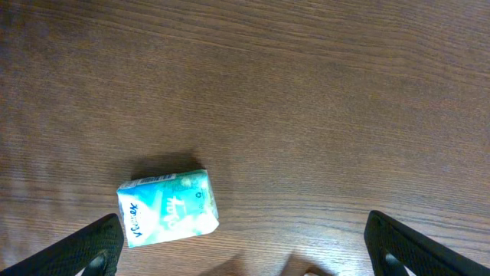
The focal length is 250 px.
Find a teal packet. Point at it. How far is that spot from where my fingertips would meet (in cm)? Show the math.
Where the fingertips would meet: at (243, 226), depth ≈ 9.5 cm
Teal packet: at (167, 204), depth ≈ 20.1 cm
Forward = object depth - fingertip depth = 20.1 - 9.5 = 10.6 cm
Right of the fingertips ≈ -6.3 cm
Down from the fingertips ≈ 2.0 cm
Total distance = sqrt(forward^2 + right^2 + down^2) = sqrt(10.6^2 + (-6.3)^2 + 2.0^2) = 12.5 cm
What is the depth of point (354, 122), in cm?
24.0
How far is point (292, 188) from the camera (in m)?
0.239
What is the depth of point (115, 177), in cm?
22.4
